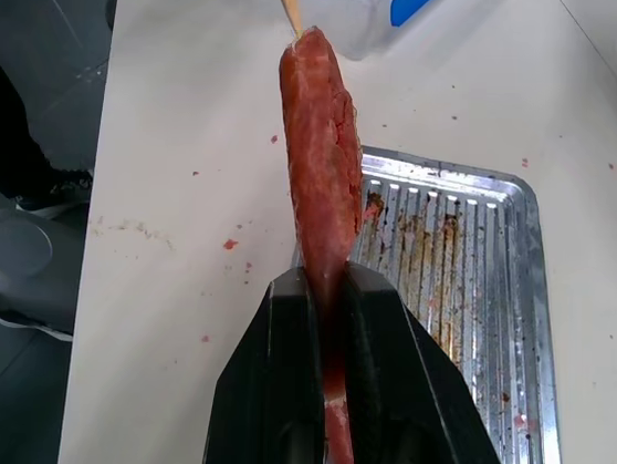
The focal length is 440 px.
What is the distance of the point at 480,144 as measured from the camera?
332 mm

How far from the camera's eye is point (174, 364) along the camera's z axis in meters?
0.235

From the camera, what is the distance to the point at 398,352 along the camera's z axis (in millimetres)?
66

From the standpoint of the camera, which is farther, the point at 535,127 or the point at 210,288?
the point at 535,127

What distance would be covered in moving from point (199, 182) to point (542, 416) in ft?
0.800

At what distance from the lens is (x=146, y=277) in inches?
10.24

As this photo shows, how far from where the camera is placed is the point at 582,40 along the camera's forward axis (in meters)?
0.403

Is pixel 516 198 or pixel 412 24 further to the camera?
pixel 412 24

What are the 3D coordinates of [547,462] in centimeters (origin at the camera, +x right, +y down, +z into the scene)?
(11.5, 11.1, 20.7)

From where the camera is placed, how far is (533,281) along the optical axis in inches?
9.98

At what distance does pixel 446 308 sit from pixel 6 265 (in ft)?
1.204

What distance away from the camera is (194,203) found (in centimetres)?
28.9

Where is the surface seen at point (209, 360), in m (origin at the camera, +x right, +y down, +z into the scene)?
(-0.055, 0.070, 0.238)

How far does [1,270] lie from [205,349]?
0.816 ft

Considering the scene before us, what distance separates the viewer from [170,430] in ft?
0.718

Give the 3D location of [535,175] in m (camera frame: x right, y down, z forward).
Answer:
(0.165, -0.041, 0.320)

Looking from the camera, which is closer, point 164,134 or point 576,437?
point 576,437

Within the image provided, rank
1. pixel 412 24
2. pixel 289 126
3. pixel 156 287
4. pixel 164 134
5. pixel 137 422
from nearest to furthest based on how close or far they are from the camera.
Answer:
pixel 289 126 < pixel 137 422 < pixel 156 287 < pixel 164 134 < pixel 412 24

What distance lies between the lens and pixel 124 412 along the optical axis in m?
0.221

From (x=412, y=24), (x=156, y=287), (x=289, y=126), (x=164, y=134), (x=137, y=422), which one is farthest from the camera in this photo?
(x=412, y=24)

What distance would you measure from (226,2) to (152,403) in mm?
347

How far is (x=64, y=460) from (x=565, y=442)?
0.255 metres

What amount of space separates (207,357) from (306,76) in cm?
17.9
